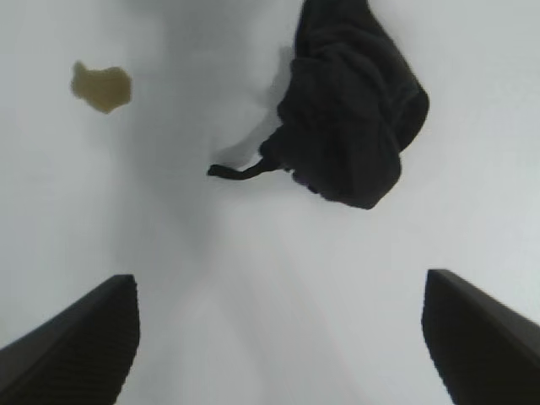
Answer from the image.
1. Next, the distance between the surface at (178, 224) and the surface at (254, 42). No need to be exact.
about 13cm
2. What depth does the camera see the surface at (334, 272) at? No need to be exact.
about 27cm
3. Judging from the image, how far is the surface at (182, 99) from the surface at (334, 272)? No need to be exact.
about 15cm
